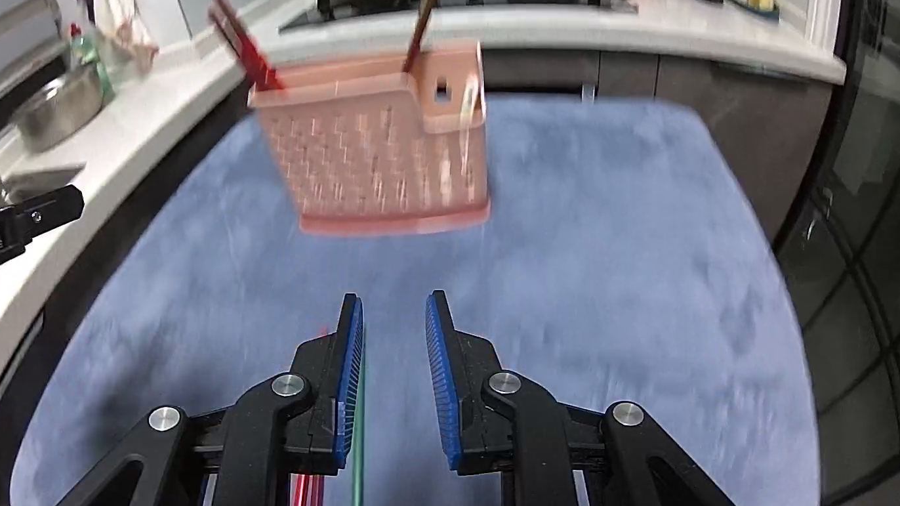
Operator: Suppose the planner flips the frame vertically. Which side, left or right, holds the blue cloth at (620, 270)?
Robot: right
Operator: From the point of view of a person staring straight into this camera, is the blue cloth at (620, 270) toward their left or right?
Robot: left
